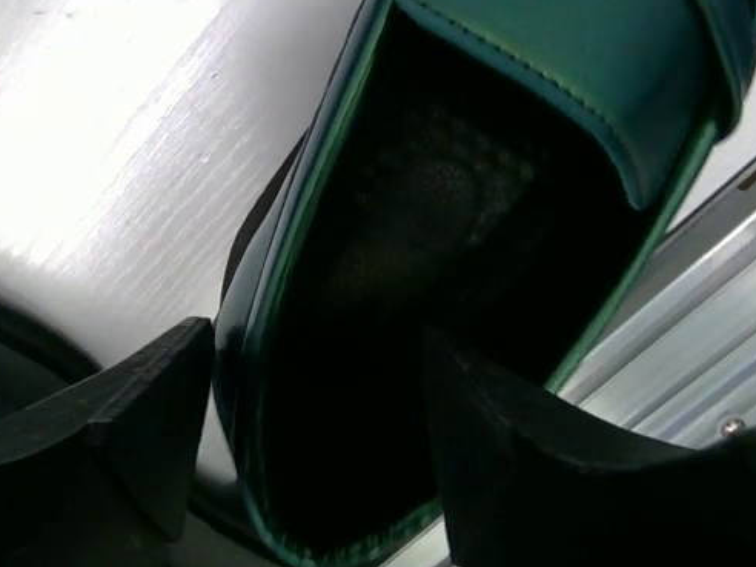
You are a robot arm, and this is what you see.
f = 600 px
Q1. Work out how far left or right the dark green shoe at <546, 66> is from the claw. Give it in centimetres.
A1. Right by 3.9 centimetres

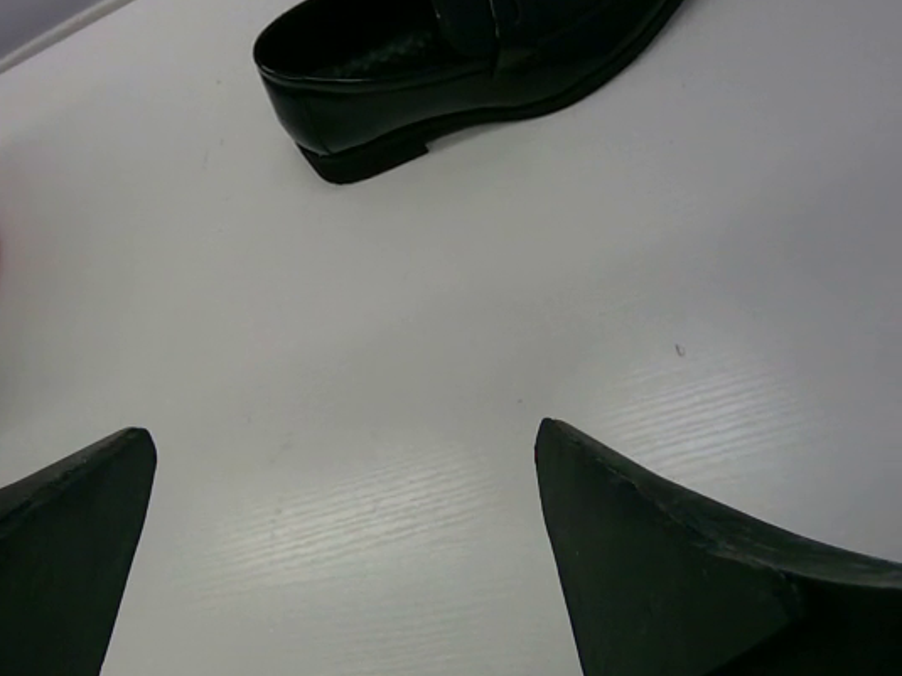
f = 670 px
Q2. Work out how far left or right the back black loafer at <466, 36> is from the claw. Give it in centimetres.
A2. Right by 6.2 centimetres

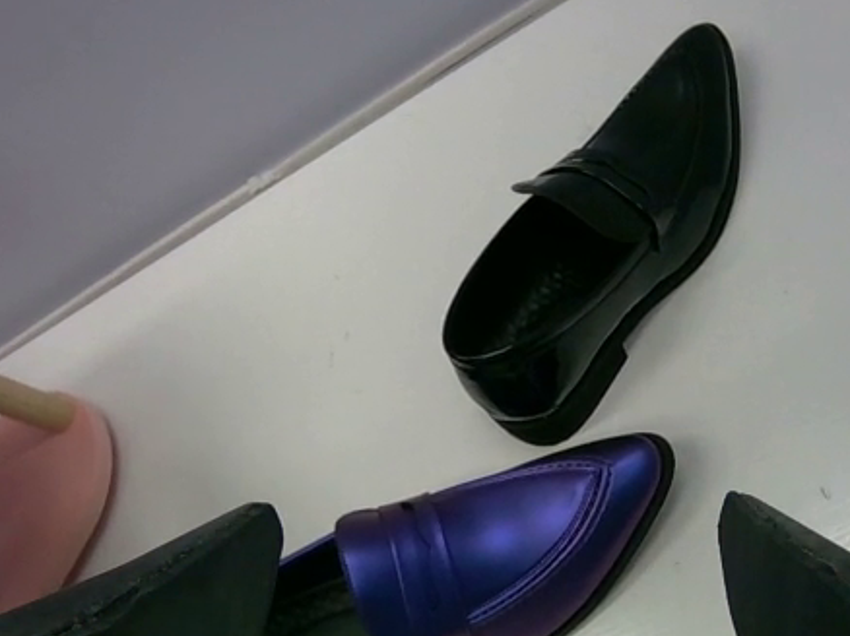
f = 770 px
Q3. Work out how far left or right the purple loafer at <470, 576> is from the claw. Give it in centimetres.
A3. Left by 2.3 centimetres

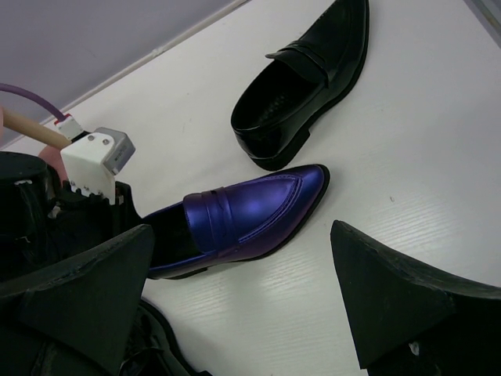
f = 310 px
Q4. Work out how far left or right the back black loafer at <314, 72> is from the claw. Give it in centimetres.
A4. Right by 8.7 centimetres

